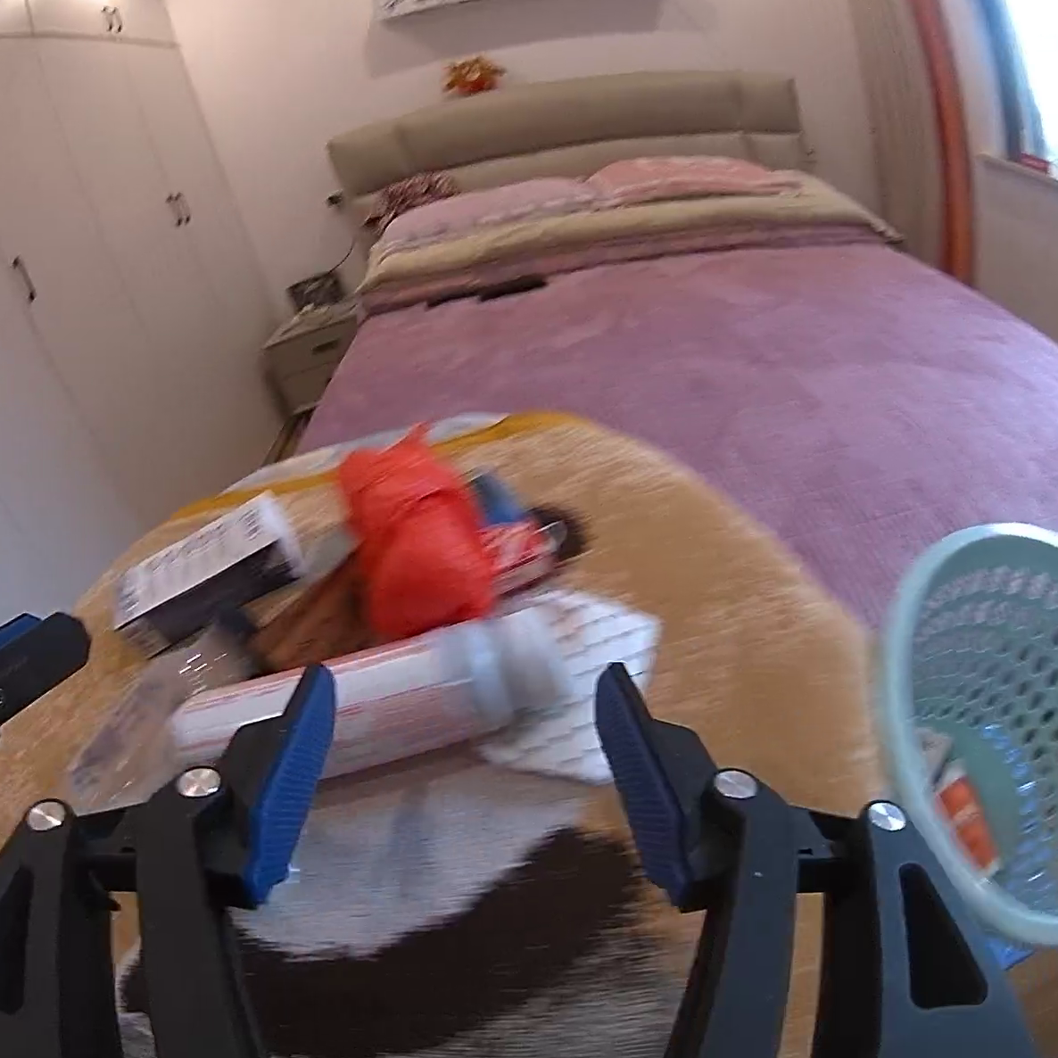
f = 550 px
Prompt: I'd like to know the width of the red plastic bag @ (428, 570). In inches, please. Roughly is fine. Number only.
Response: 2

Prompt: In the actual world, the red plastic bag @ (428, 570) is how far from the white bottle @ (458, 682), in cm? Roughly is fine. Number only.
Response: 5

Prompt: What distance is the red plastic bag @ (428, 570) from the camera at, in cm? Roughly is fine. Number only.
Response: 22

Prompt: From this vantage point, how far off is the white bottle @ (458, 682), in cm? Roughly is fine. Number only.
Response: 20

